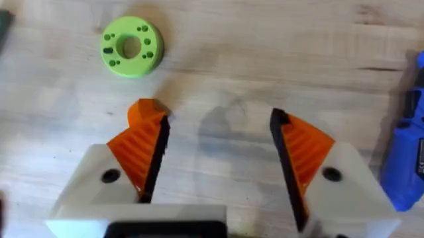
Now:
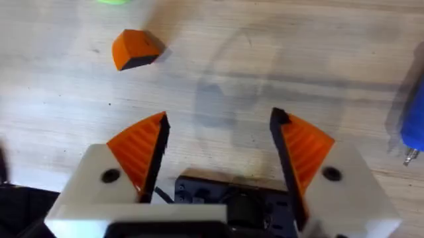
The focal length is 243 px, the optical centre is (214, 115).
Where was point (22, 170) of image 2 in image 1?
[18, 224]
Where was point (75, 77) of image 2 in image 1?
[88, 135]
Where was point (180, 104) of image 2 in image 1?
[181, 162]
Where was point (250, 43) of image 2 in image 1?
[243, 112]
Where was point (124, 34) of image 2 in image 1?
[138, 102]
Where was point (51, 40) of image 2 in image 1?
[72, 103]
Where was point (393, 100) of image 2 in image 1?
[369, 164]
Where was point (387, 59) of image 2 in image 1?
[358, 128]
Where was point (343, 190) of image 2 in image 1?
on the gripper
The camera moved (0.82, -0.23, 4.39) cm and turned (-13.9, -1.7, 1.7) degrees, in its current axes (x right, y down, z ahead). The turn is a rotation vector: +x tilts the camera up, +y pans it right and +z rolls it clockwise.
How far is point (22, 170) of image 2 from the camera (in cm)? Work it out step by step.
In image 1: (18, 224)
Lens distortion: small
With the camera's turn undone = (18, 224) rotated by (13.9, 1.7, -1.7) degrees = (46, 162)
Parallax in x = 46 − 22 = 24 px
Pixels from centre = 46 − 214 = -168 px
Depth = (focal length × move right − pixels from centre × move ahead) ÷ parallax = (243 × 0.82 − (-168) × 4.39) ÷ 24 = (199.26 − (-737.52)) ÷ 24 = 936.78 ÷ 24 = 39.0 cm
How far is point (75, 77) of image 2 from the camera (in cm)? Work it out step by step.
In image 1: (88, 135)
Lens distortion: small
With the camera's turn undone = (88, 135) rotated by (13.9, 1.7, -1.7) degrees = (96, 79)
Parallax in x = 96 − 75 = 21 px
Pixels from centre = 96 − 214 = -118 px
Depth = (focal length × move right − pixels from centre × move ahead) ÷ parallax = (243 × 0.82 − (-118) × 4.39) ÷ 21 = (199.26 − (-518.02)) ÷ 21 = 717.28 ÷ 21 = 34.2 cm
